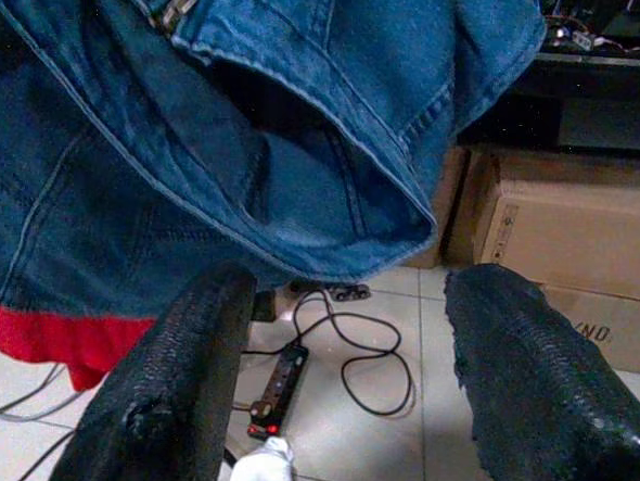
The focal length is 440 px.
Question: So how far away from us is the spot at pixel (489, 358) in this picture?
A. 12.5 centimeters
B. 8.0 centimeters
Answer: B

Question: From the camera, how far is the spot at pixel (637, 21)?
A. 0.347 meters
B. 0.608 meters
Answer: B

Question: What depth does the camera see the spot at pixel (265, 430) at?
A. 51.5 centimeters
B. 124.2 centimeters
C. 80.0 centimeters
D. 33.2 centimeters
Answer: C

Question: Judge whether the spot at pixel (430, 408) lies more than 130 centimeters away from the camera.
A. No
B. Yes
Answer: A

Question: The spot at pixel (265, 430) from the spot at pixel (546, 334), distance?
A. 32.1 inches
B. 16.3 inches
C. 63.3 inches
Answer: A

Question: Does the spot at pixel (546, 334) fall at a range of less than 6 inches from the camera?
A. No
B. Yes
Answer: B

